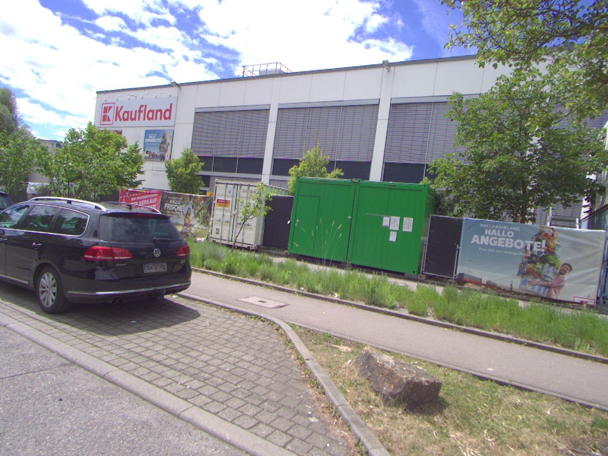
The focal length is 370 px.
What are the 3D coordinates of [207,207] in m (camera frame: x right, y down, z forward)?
(-4.23, -0.86, 16.48)

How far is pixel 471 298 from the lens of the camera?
7232mm

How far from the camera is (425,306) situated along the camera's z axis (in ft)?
21.6

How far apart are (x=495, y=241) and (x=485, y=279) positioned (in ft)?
3.59

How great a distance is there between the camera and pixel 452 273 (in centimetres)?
1135

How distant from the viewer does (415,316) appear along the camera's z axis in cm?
634

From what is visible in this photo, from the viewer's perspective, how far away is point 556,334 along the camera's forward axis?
564cm

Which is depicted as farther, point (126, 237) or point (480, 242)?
point (480, 242)

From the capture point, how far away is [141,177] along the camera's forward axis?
1299 inches

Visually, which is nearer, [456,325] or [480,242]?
[456,325]

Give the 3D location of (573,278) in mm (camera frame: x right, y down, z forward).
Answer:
(7140, 1284, 9773)

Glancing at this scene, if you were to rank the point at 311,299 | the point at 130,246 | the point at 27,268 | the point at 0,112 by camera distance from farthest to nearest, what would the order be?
the point at 0,112 > the point at 311,299 > the point at 27,268 > the point at 130,246

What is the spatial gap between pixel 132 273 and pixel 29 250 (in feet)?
5.42

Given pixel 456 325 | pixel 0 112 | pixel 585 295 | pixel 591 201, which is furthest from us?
pixel 0 112

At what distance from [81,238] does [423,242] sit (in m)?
9.75

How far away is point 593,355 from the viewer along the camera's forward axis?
5.05 m

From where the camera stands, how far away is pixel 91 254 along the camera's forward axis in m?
4.69

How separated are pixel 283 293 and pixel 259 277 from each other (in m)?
1.29

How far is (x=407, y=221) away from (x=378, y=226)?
39.7 inches

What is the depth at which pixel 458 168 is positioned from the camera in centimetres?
1186

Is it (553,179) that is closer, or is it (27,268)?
(27,268)

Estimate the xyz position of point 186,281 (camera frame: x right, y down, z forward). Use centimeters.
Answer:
(-171, 76, 549)

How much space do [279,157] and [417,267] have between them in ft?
52.9
